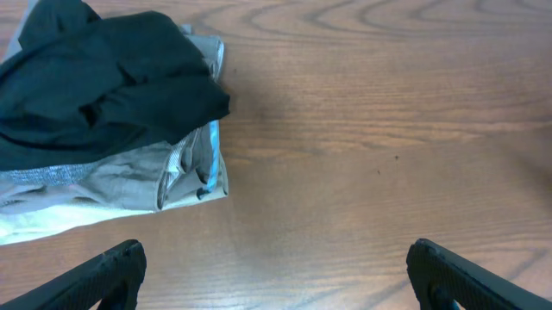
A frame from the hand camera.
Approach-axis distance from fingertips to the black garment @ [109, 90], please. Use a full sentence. The along-axis distance from the fingertips to the black garment works out to 18.6 centimeters.
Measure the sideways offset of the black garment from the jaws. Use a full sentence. The lateral move that lines the hand up with the black garment is 15.5 centimeters left.
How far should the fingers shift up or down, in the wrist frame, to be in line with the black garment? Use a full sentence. Relative to where the jaws point in the wrist view, the black garment is 1.3 centimeters up.
